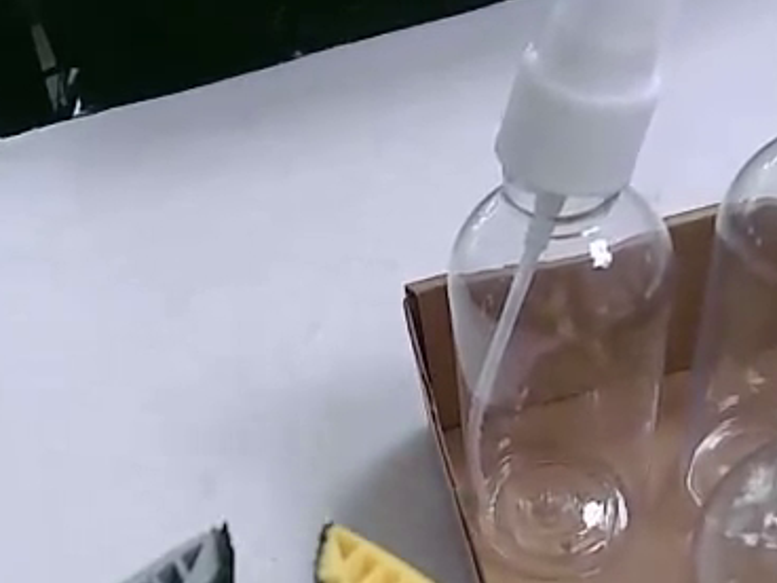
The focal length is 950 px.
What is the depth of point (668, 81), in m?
0.343
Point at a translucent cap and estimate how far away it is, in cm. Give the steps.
Pixel: (588, 81)
Opposite edges: (547, 19), (658, 53)
Span in the image = sqrt((658 - 547)^2 + (53 - 19)^2) = 116 px
Real span: about 1.6 cm
Distance = focal length * real span / span in the image = 950 * 1.6 / 116 = 13.1 cm
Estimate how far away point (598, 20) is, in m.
0.127
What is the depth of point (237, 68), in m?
0.542
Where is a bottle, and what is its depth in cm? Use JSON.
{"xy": [560, 267], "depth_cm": 15.4}
